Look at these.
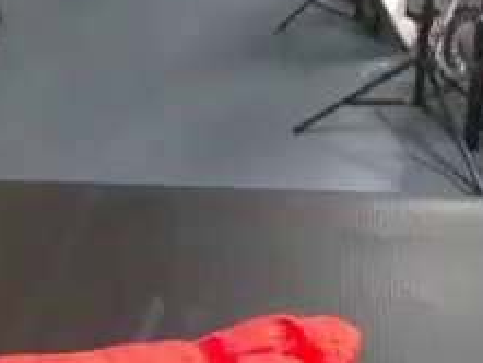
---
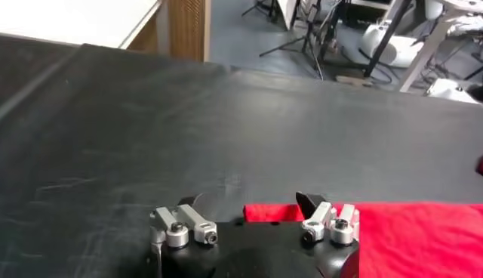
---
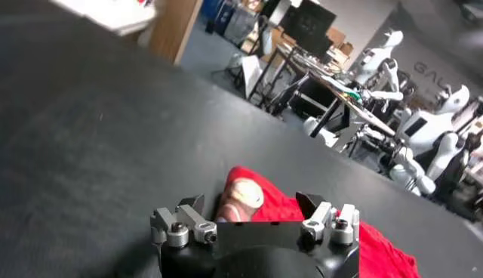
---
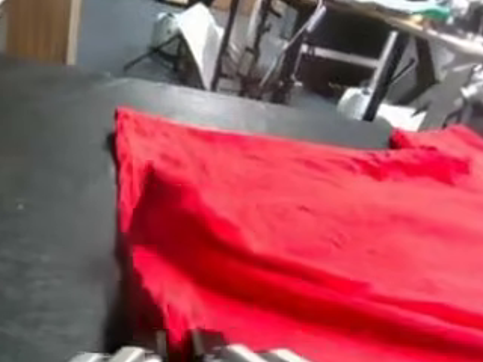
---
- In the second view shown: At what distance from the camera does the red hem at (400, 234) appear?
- 22 cm
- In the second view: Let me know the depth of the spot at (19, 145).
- 23 cm
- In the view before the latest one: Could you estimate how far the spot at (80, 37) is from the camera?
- 41 cm
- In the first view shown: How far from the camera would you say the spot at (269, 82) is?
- 263 cm
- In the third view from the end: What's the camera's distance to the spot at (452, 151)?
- 33 cm
